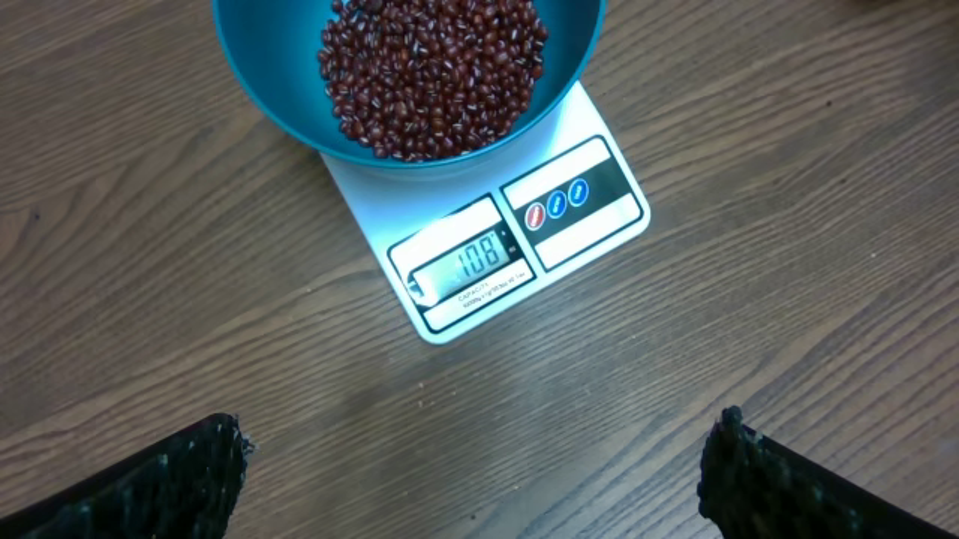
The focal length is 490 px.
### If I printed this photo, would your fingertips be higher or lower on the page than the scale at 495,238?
lower

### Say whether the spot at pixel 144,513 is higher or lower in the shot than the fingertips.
lower

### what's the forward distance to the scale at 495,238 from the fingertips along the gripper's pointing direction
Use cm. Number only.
18.5

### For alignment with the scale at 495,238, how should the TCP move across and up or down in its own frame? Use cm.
right by 0.7, down by 3.3

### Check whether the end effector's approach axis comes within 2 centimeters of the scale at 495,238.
no

